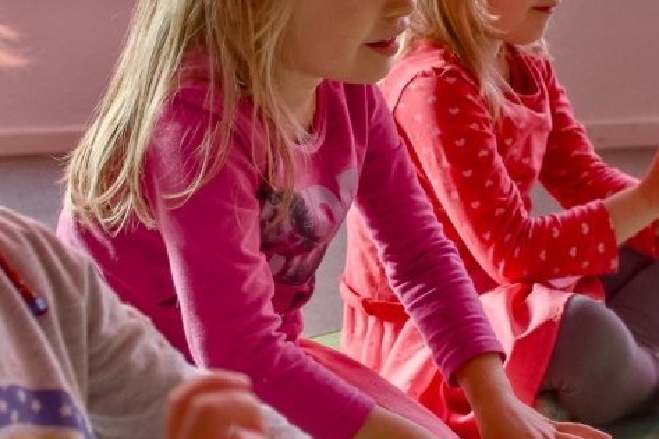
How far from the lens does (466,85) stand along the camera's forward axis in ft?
5.33

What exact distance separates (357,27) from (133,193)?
0.78 ft

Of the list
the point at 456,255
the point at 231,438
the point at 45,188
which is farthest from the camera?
the point at 45,188

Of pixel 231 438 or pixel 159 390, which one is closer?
pixel 231 438

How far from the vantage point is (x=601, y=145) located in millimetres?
3640

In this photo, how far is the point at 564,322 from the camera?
164cm

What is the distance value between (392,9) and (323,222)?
8.2 inches

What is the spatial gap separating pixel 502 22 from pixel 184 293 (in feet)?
2.27

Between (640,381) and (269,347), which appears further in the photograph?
(640,381)

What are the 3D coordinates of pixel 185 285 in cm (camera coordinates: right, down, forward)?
(-11, 5, 116)

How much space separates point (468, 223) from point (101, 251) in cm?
51

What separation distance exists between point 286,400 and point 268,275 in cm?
11

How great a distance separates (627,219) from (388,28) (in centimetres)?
52

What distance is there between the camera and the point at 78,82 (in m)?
3.82

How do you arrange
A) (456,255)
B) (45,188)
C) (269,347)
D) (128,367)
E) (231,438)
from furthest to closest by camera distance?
(45,188)
(456,255)
(269,347)
(128,367)
(231,438)

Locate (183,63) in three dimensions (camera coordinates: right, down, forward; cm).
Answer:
(-12, -13, 123)

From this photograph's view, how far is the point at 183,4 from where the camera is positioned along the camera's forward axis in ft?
4.09

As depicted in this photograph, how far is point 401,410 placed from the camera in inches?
52.4

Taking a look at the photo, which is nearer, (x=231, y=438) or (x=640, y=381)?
(x=231, y=438)

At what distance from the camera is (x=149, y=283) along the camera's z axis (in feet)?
4.18

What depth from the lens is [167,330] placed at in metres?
1.29

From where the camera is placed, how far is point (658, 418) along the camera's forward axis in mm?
1775

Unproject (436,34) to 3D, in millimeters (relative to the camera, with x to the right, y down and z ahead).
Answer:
(124, -214, 1677)
